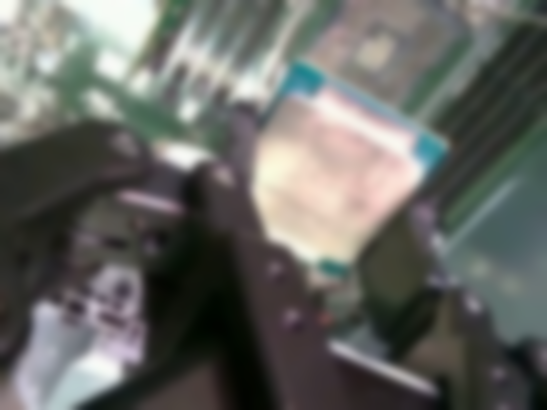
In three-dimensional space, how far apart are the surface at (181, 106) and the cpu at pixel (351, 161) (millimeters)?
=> 124 mm
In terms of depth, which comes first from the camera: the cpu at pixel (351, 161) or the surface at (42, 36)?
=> The cpu at pixel (351, 161)
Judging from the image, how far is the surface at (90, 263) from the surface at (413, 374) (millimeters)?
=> 66 mm
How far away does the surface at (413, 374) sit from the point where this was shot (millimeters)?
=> 109 mm
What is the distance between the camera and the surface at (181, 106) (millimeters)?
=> 244 mm
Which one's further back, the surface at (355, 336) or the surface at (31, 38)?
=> The surface at (355, 336)
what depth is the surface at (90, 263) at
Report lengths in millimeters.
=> 100 mm
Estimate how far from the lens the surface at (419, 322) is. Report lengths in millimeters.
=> 123 mm
